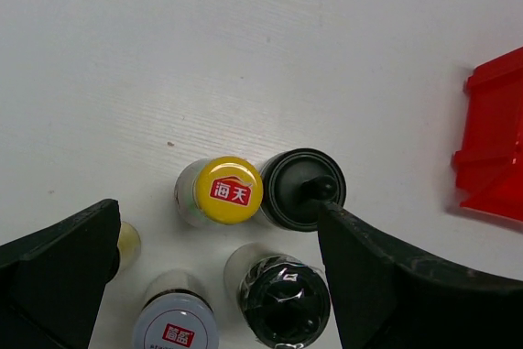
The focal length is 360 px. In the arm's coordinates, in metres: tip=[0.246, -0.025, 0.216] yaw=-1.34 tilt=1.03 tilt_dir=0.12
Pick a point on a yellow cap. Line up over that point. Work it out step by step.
Yellow cap: at (229, 183)
Spot straight below the gripper: (210, 209)
Offset right in the picture ≈ 0.008 m
Offset up in the picture ≈ 0.012 m
Picture right, in the arm's axes = (cos(yaw), sin(yaw)) = (cos(-1.34), sin(-1.34)) = (0.229, -0.973)
Picture up, in the arm's axes = (-sin(yaw), cos(yaw)) = (0.973, 0.229)
Move = offset right × picture right + offset up × picture up = 0.008 × (0.229, -0.973) + 0.012 × (0.973, 0.229) = (0.014, -0.005) m
Target = tip + move = (0.246, -0.025) + (0.014, -0.005) = (0.260, -0.030) m
Distance to move = √(0.014² + (-0.005)²) = 0.015 m
Lined up before moving (within 0.02 m)? 0.015 < 0.02, so yes
